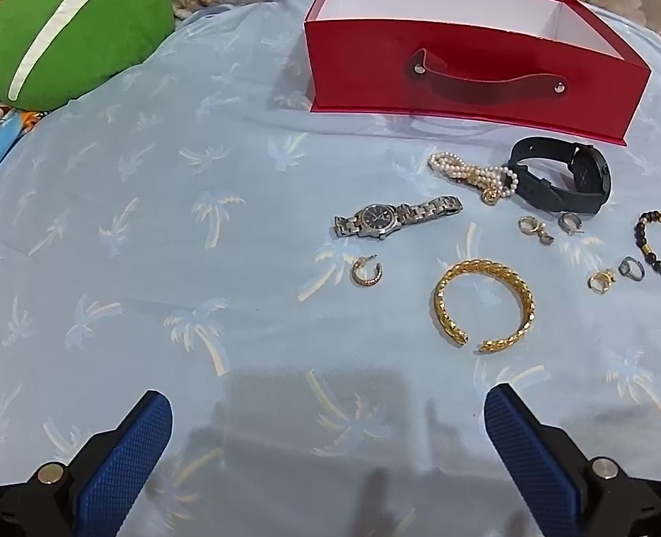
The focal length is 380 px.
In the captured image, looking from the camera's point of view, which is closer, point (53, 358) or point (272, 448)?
point (272, 448)

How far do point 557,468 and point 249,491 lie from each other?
14.7 cm

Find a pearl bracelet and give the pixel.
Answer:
(473, 175)

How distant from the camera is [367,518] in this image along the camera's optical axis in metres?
0.150

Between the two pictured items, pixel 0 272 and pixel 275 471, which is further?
pixel 0 272

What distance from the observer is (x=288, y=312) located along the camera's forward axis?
8.62 inches

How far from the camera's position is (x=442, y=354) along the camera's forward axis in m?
0.195

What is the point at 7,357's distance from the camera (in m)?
0.212

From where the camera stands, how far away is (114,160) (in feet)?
1.103

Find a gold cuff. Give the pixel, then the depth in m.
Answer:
(484, 309), 0.209 m

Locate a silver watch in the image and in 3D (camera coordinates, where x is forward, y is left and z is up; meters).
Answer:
(396, 218), at (0.247, -0.043, 0.033)

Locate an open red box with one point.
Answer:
(473, 79)

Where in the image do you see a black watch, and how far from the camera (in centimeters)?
(564, 175), 27.1 centimeters

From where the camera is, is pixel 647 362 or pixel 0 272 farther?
pixel 0 272

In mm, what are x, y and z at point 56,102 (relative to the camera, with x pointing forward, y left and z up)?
(458, 439, 271)

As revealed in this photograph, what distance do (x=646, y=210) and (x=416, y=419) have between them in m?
0.269

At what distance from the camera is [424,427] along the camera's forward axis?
174mm

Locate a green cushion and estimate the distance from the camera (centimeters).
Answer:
(69, 28), 41.3 centimeters

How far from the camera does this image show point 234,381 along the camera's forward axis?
0.197 metres

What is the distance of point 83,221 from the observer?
28.7 centimetres

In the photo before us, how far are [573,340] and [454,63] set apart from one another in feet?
0.776

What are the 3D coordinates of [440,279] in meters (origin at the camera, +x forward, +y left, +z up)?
(0.221, -0.065, -0.006)

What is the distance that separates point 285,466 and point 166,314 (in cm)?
11.9
